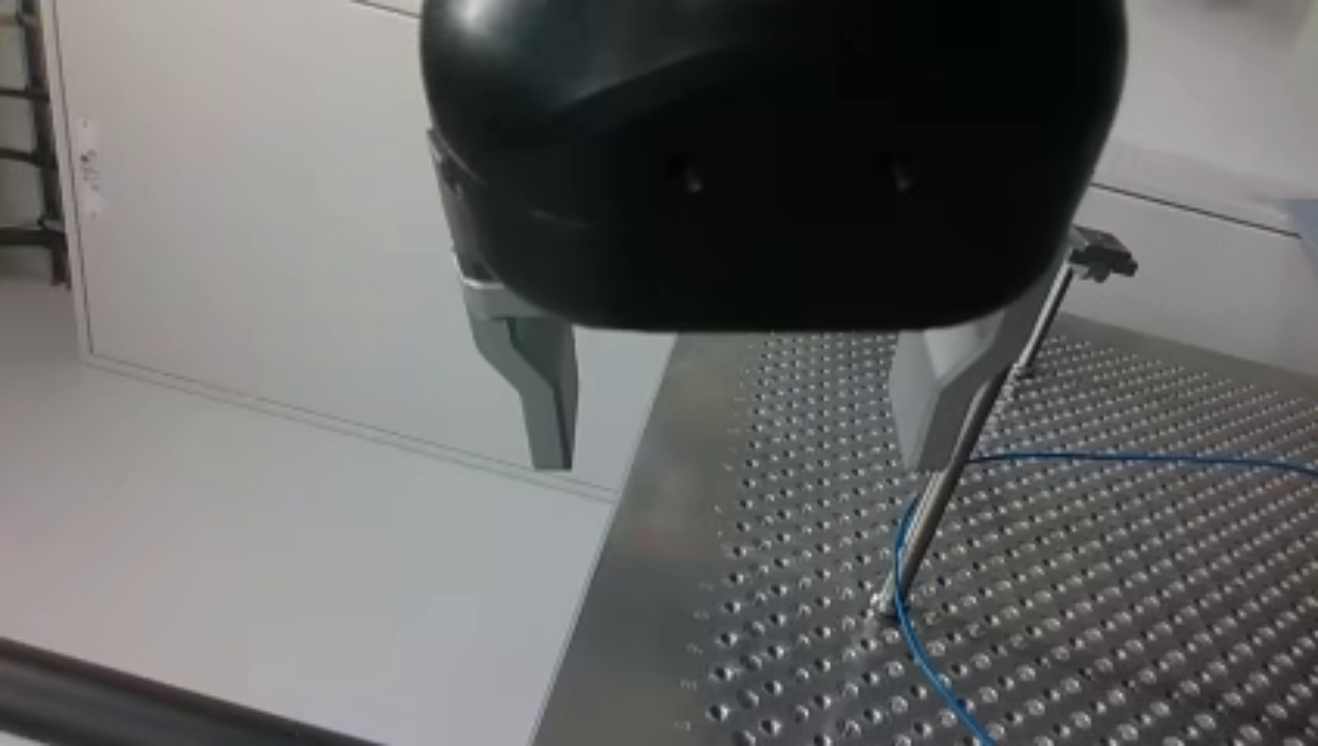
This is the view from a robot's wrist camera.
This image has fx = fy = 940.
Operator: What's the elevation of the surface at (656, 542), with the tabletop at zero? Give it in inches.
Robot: 0.0in
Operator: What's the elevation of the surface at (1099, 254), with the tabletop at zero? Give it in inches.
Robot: 4.3in
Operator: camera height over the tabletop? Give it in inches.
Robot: 10.5in
